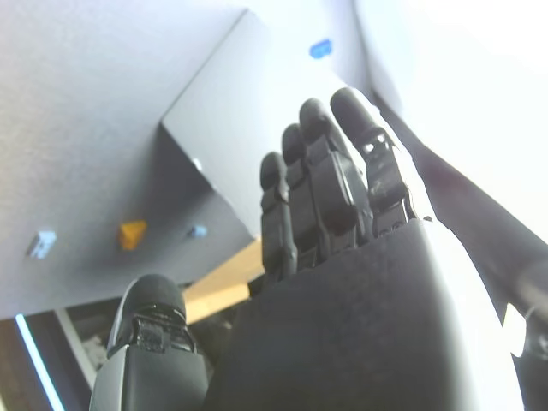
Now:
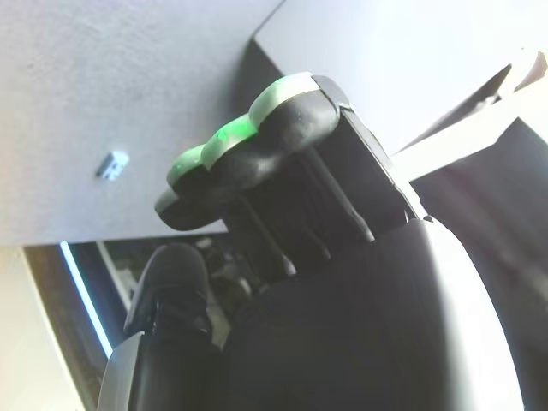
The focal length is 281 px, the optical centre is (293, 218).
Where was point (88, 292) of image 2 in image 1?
[42, 362]
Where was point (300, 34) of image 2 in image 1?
[198, 119]
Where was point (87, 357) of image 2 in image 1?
out of view
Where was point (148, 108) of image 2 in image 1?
[68, 191]
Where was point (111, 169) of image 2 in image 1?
[39, 249]
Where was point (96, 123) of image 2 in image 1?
[16, 212]
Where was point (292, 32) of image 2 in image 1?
[191, 117]
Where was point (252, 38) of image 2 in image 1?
[160, 123]
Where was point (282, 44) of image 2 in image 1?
[185, 127]
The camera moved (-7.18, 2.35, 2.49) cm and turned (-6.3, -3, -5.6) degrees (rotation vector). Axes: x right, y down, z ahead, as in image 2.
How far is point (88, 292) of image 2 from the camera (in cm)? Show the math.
In image 1: (42, 362)
Lens distortion: too large to triangulate
Depth by eye ≈ 56.4 cm
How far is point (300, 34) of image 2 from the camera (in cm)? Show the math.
In image 1: (198, 119)
Lens distortion: small
With the camera's turn undone = (198, 119) rotated by (6.3, 3, 5.6) degrees = (222, 76)
Parallax in x = 222 − 300 = -78 px
Pixels from centre = 222 − 293 = -71 px
Depth = (focal length × move right − pixels from centre × move ahead) / parallax = (281 × (-7.18) − (-71) × 2.49) / (-78) = (-2017.58 − (-176.79)) / (-78) = -1840.79 / (-78) = 23.6 cm
